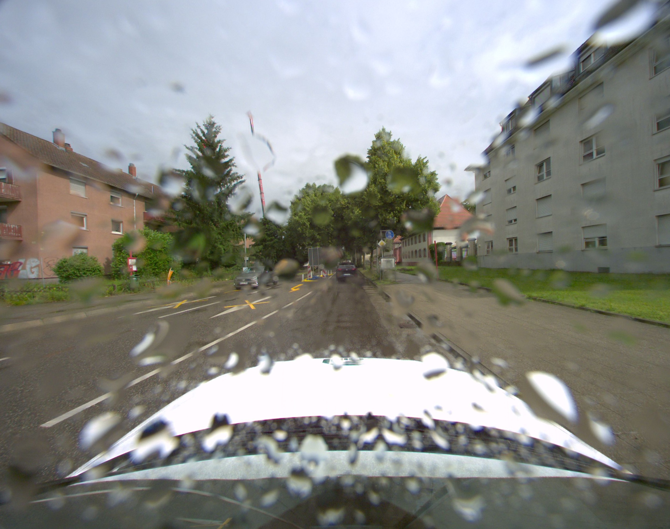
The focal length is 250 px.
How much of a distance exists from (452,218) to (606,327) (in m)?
45.9

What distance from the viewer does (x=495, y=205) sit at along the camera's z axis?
82.6 feet

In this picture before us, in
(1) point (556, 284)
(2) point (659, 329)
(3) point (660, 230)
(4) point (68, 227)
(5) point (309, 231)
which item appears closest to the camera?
(2) point (659, 329)

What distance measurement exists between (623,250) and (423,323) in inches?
609

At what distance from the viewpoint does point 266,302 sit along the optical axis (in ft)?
33.3

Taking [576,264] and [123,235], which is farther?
[123,235]

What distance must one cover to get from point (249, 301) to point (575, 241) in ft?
67.0

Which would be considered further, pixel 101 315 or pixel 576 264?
pixel 576 264

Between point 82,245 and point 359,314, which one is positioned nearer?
point 359,314

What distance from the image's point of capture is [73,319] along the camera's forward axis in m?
7.67

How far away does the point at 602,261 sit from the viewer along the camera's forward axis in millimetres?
14820

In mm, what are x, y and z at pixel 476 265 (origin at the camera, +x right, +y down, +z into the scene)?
(16478, 246, 30184)

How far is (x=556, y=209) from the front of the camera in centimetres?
1796

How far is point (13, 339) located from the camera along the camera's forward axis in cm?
537

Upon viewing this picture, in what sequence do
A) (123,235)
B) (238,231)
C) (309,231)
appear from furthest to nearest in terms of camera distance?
(309,231) > (238,231) > (123,235)

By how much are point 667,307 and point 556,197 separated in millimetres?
15778

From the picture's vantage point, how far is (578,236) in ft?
53.5

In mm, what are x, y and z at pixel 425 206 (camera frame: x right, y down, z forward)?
(6020, -3931, 17541)

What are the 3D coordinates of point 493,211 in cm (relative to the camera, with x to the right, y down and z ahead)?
(1573, -516, 2562)

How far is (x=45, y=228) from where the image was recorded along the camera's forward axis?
18514 millimetres

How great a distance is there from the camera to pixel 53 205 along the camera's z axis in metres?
19.0

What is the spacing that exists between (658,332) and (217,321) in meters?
9.22

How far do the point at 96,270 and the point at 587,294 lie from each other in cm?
2732
